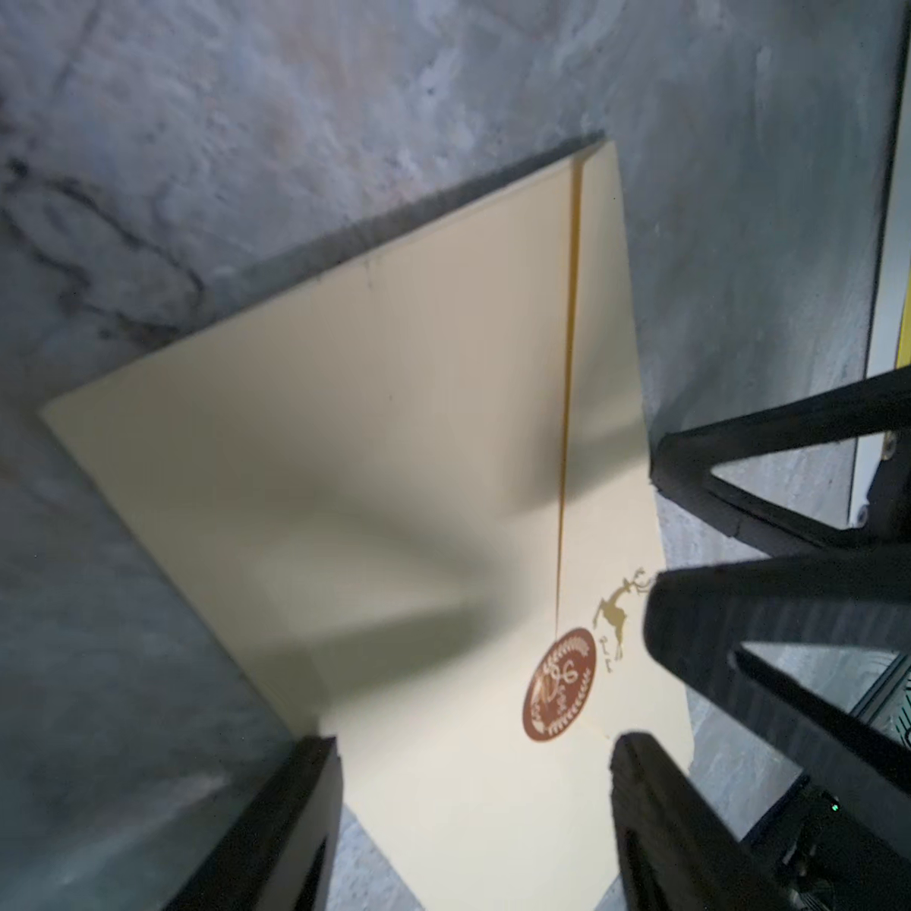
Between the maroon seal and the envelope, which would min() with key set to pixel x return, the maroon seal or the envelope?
The envelope
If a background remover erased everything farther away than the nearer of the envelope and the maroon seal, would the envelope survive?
Yes
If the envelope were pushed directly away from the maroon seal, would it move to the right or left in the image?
Left
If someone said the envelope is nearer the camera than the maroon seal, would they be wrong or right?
Right
